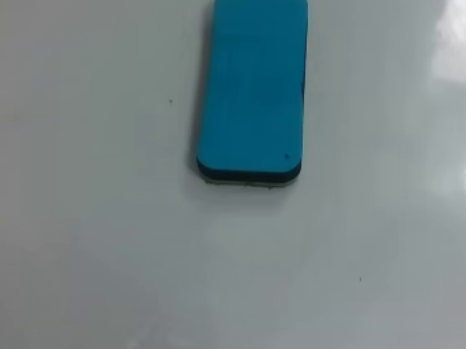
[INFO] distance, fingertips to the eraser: 280 millimetres.
